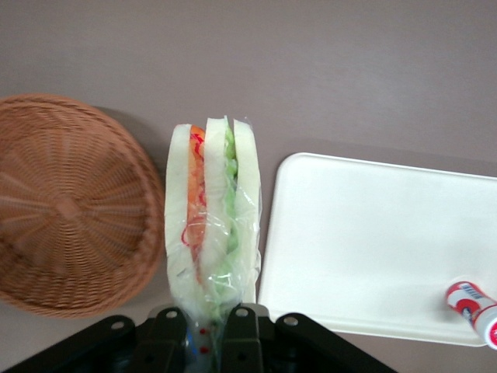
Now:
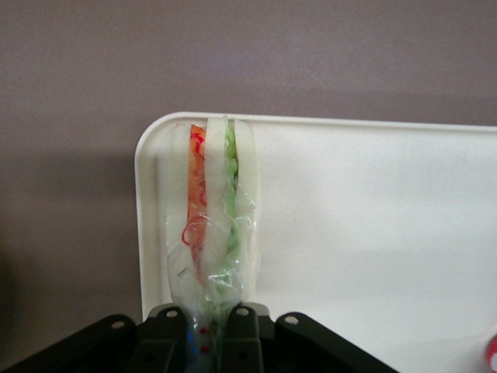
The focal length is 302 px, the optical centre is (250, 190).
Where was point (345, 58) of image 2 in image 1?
[386, 131]
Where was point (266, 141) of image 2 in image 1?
[342, 168]
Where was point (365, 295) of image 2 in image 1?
[383, 255]
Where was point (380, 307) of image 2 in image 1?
[391, 262]
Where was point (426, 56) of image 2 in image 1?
[426, 133]
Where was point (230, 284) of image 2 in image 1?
moved
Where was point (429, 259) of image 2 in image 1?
[420, 238]
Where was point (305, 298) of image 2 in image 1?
[351, 253]
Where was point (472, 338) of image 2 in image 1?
[440, 286]
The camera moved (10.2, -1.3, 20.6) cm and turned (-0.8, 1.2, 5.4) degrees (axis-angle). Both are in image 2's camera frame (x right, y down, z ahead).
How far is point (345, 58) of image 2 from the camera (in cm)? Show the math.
In image 1: (386, 131)
Lens distortion: small
Corrected for the turn = (386, 131) rotated by (0.8, -1.2, -5.4) degrees = (373, 115)
Disparity in y = 115 - 58 = 57 px
Pixels from centre = 115 - 190 = -75 px
Depth = (focal length * move down - pixels from centre * move ahead) / disparity = (302 * (-1.3) - (-75) * 20.6) / 57 = (-392.6 - (-1545)) / 57 = 1152.4 / 57 = 20.2 cm
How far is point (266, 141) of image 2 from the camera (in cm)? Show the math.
In image 1: (342, 168)
Lens distortion: small
Corrected for the turn = (342, 168) rotated by (0.8, -1.2, -5.4) degrees = (333, 156)
Disparity in x = 333 - 266 = 67 px
Pixels from centre = 333 - 250 = 83 px
Depth = (focal length * move right - pixels from centre * move ahead) / disparity = (302 * 10.2 - 83 * 20.6) / 67 = (3080.4 - 1709.8) / 67 = 1370.6 / 67 = 20.5 cm
